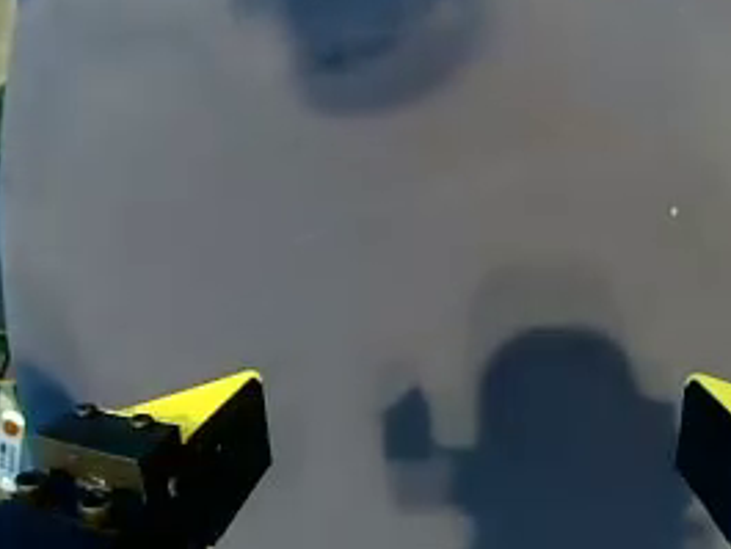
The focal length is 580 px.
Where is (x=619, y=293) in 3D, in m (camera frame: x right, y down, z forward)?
(0.108, 0.011, 0.234)

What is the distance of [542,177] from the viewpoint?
0.811 feet

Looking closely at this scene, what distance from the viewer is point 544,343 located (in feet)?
0.796

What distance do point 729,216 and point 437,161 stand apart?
0.137 m

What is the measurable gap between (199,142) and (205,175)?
0.064 feet

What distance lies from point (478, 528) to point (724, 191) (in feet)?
0.622

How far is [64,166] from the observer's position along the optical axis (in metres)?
0.335

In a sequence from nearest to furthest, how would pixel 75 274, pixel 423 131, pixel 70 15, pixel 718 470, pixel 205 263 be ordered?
pixel 718 470 < pixel 423 131 < pixel 205 263 < pixel 75 274 < pixel 70 15

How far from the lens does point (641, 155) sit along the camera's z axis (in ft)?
0.766

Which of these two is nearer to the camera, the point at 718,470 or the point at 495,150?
the point at 718,470

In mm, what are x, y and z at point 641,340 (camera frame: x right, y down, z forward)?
(117, 32, 230)

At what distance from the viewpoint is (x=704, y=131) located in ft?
0.737

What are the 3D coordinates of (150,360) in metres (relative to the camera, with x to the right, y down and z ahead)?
(-0.119, 0.050, 0.303)

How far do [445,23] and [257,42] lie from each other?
10.5cm

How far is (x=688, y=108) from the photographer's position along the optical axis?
22.8 cm

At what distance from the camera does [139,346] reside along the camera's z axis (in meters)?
0.305

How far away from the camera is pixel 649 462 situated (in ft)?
0.738

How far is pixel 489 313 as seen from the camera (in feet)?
0.823

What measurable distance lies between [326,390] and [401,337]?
4.4 centimetres

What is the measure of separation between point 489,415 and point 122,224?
222mm

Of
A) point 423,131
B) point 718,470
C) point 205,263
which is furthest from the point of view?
point 205,263

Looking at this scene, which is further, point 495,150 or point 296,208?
point 296,208

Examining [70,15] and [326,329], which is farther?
[70,15]
